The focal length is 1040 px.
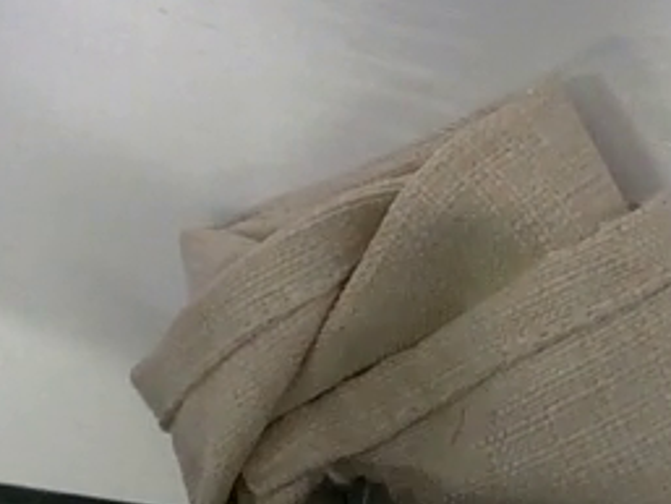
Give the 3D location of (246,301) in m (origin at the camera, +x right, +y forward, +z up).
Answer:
(-0.012, 0.140, -0.007)

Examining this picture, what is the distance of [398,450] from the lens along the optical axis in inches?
5.43

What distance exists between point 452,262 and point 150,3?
0.268 feet

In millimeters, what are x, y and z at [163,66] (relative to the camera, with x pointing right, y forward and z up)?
(-30, 185, 32)

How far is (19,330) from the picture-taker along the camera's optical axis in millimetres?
228

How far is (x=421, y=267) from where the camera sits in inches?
5.29

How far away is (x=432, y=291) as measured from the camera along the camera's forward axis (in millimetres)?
135

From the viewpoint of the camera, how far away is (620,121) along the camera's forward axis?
13.8 cm

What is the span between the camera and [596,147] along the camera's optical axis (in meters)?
0.141

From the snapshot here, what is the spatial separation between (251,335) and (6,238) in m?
0.101

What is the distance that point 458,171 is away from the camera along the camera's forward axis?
0.435 feet

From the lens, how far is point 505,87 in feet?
0.483

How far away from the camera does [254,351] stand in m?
0.141

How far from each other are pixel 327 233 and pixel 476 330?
0.024 m

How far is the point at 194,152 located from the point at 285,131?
0.84 inches

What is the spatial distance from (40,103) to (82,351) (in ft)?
0.165

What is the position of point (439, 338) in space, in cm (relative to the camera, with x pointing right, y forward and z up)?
(1.4, 13.5, -1.1)
